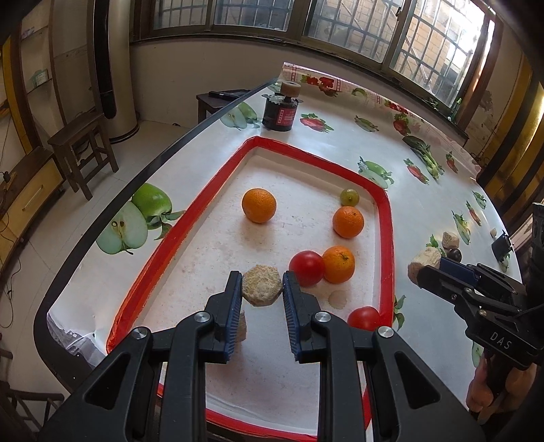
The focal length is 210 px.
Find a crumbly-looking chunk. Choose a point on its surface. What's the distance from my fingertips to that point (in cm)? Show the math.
Where the fingertips would meet: pixel (261, 277), depth ≈ 13.1 cm
Crumbly-looking chunk: pixel (262, 286), depth ≈ 11.2 cm
Ahead = object depth - fingertip depth = 11.2 - 13.1 = -1.9 cm
Right of the fingertips ≈ 0.1 cm
Down from the fingertips ≈ 0.0 cm
Total distance = √(ahead² + right² + down²) = √((-1.9)² + 0.1² + 0.0²) = 1.9 cm
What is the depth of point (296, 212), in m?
0.238
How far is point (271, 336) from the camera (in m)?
0.153
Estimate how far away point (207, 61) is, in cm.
115.4
